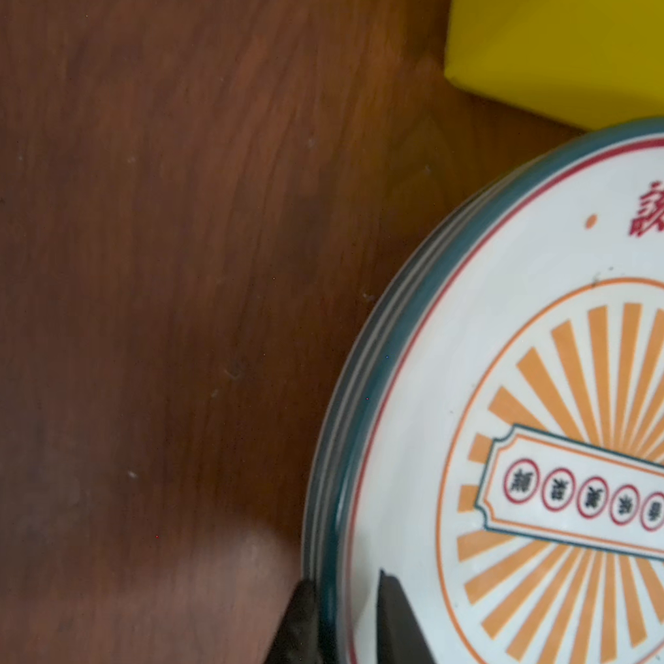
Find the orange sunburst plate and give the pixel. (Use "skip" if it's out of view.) [617, 457]
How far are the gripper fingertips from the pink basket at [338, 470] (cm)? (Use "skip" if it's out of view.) skip
